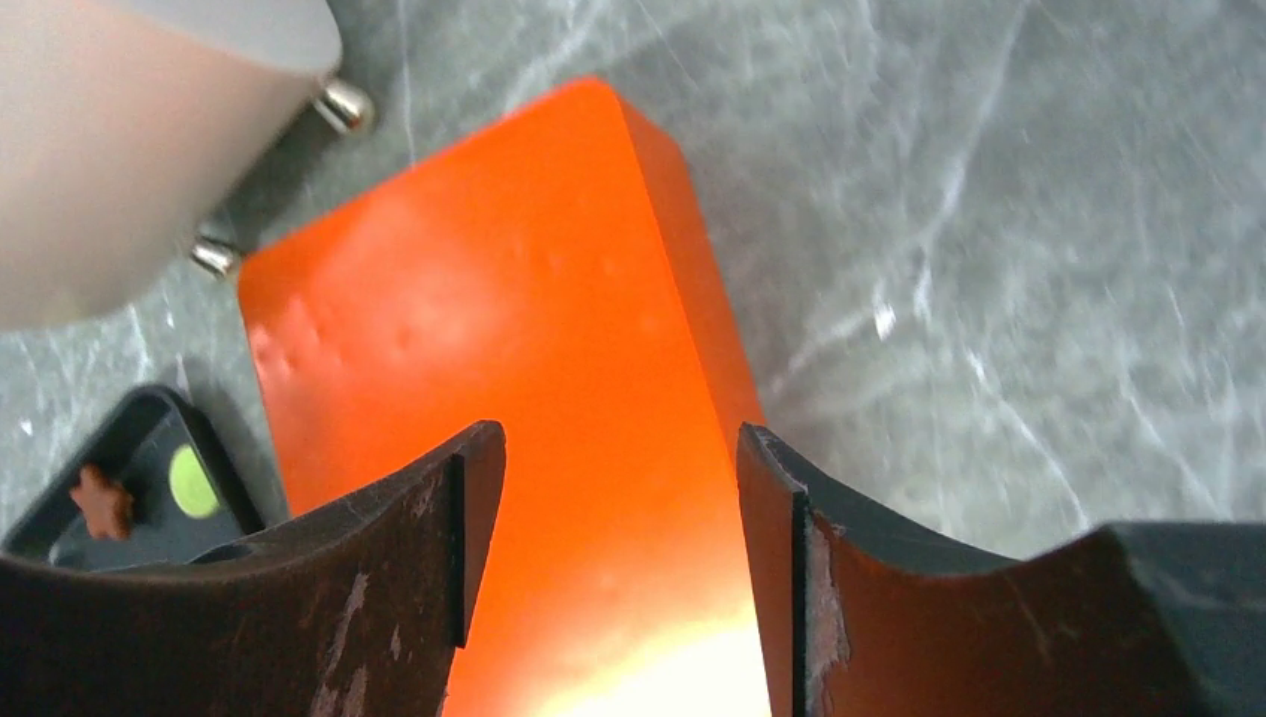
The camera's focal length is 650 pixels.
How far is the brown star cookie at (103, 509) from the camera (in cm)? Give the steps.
Actual size: about 4.5 cm
Endpoints: (76, 487), (129, 531)
Size in the image = sqrt((129 - 76)^2 + (531 - 487)^2) = 69 px
Distance = focal length * actual size / size in the image = 650 * 4.5 / 69 = 42.4 cm
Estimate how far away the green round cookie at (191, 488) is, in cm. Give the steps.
Actual size: about 4.4 cm
Endpoints: (174, 454), (205, 517)
Size in the image = sqrt((205 - 174)^2 + (517 - 454)^2) = 70 px
Distance = focal length * actual size / size in the image = 650 * 4.4 / 70 = 40.9 cm
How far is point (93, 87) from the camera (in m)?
0.206
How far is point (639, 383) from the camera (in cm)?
21.6
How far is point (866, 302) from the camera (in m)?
0.253
